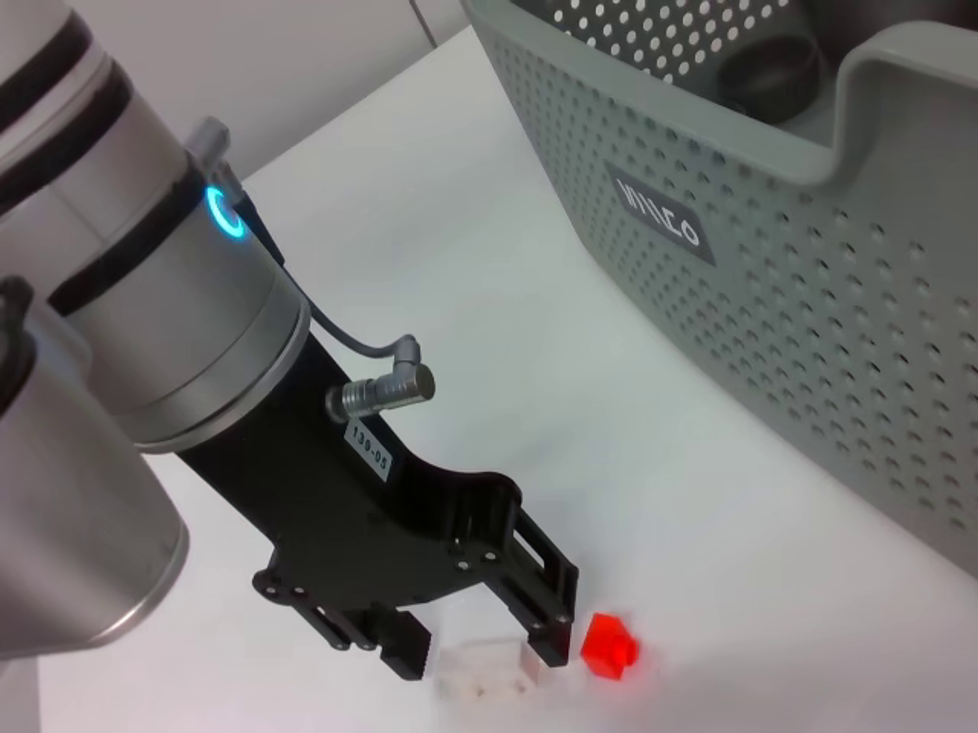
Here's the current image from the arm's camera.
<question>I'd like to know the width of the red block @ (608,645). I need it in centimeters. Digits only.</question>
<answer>1.9</answer>
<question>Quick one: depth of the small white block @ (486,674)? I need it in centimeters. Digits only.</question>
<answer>31.5</answer>
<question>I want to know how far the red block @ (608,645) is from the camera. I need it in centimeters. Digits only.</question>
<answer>30.1</answer>
